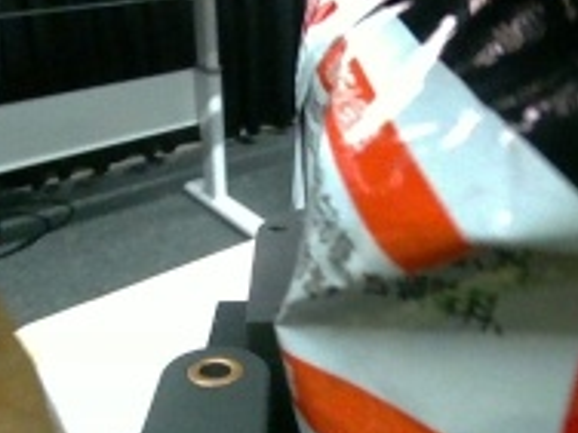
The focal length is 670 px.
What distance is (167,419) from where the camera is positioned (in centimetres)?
7.3

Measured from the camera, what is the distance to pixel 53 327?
0.371 m

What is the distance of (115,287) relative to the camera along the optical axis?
1537 mm

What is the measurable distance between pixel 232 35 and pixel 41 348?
6.062ft

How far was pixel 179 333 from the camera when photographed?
0.364 m

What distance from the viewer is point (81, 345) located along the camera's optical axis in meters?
0.357

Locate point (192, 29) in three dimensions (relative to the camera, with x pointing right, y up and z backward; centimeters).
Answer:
(-25.9, 50.4, -181.6)

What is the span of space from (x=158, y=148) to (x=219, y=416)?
209.5 centimetres

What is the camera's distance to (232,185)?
1.974 meters

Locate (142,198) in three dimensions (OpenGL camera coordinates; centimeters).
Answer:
(-41.2, 5.1, -191.2)

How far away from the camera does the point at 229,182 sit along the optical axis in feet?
6.565

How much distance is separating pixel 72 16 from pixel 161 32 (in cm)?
23.2

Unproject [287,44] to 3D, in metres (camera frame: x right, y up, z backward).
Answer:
(-0.003, 0.568, -2.218)

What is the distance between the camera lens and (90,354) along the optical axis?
0.350 metres

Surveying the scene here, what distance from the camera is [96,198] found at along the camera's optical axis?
191.5 centimetres
